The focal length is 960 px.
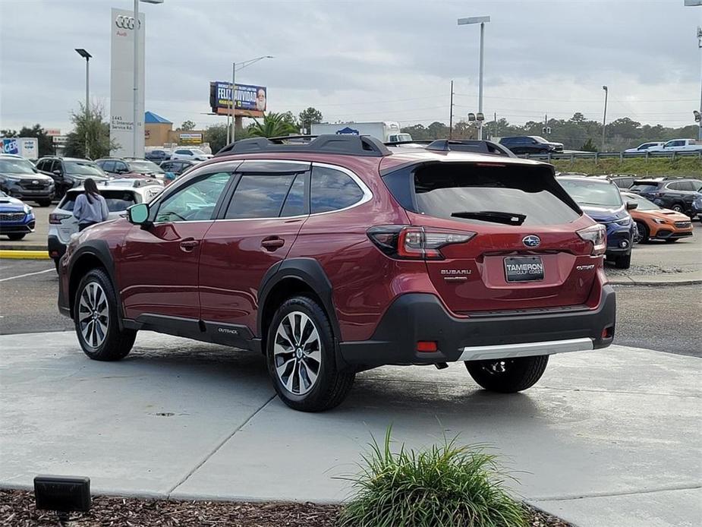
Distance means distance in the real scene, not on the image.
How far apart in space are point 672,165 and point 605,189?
4111 cm

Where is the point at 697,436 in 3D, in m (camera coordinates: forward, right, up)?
(6.22, 2.24, -1.12)

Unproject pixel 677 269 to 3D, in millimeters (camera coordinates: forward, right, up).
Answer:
(18062, 6120, -107)

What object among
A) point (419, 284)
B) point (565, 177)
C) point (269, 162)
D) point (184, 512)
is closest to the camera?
point (184, 512)

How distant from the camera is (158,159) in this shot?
71312mm

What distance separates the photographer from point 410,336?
5.93 meters

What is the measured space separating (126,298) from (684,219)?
71.4 ft

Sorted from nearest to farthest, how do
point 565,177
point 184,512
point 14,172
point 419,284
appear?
point 184,512 < point 419,284 < point 565,177 < point 14,172

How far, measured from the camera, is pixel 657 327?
11.1 m

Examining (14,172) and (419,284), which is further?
(14,172)

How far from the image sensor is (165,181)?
35.1 m

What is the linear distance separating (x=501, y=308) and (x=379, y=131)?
3940 centimetres

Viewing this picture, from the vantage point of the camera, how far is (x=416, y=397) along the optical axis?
7.27 meters

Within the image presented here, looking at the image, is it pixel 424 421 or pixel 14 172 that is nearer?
pixel 424 421

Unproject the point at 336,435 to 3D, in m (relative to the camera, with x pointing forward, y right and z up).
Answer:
(6.04, -0.09, -1.08)

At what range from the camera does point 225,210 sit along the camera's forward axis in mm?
7426

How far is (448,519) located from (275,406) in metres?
2.95

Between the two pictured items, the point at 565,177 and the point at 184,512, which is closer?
the point at 184,512

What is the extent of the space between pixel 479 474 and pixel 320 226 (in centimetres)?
267

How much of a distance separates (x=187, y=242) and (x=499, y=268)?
8.71ft

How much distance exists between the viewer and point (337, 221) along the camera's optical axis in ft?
21.2

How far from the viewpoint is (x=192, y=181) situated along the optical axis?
7934mm

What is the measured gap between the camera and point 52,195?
36.0 m
